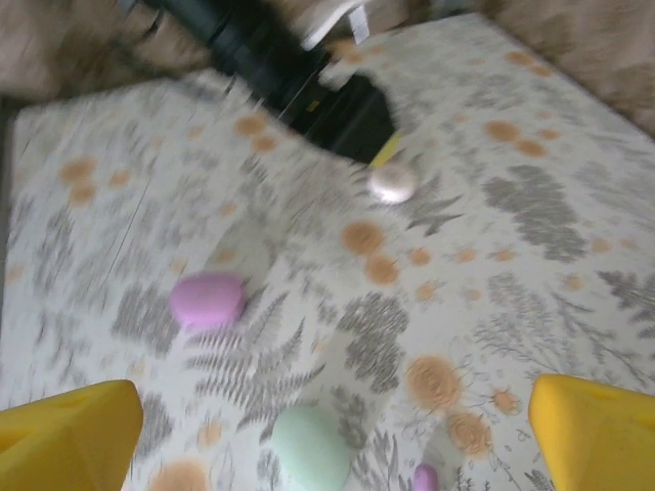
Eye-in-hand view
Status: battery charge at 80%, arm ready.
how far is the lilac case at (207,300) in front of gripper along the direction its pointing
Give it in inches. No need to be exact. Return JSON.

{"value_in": 8}

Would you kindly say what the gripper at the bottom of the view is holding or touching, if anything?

The gripper doesn't appear to be holding or touching anything.

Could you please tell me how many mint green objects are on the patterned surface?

Just one.

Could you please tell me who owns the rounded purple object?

Sorry, the photo can't show that.

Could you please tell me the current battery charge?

The battery charge is at 80%.

